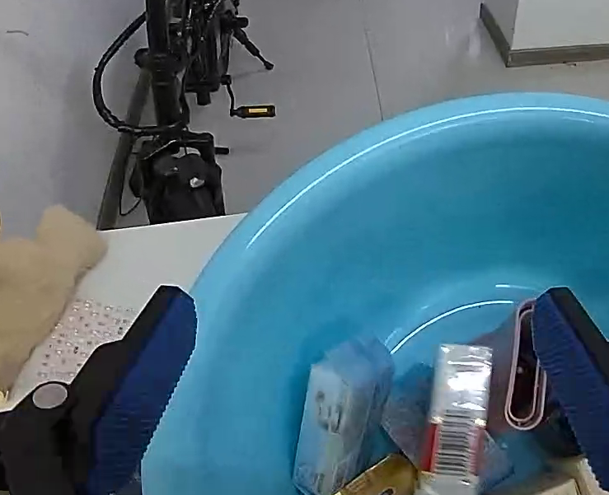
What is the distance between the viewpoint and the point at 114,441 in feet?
0.265

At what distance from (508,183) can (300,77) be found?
149.6cm

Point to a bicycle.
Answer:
(175, 12)

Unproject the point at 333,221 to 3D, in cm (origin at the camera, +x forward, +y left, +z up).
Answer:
(20.9, -1.2, 1.1)

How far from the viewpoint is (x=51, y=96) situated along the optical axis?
1.084 metres

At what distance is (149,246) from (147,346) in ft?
1.012

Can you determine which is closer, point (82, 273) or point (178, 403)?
point (178, 403)

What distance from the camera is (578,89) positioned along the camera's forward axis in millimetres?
1396

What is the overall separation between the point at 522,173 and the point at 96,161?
131.2 cm

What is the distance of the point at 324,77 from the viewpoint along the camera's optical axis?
62.68 inches

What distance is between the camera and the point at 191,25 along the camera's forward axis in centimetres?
107.6

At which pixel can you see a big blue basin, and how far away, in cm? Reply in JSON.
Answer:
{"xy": [447, 128], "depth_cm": 20.5}

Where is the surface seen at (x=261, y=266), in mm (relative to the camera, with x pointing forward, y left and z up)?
(197, 17, -8)

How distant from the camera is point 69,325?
36.1cm

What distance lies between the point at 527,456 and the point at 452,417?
0.087 meters

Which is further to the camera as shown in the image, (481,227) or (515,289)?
(515,289)

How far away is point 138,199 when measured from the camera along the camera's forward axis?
1395 mm

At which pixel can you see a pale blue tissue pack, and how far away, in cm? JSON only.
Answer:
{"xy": [340, 412], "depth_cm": 22.3}

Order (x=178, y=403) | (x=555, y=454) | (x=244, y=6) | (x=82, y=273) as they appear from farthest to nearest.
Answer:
(x=244, y=6), (x=82, y=273), (x=555, y=454), (x=178, y=403)

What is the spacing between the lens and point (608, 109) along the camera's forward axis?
7.62 inches

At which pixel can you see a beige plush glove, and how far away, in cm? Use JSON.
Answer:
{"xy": [11, 301], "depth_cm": 34.4}
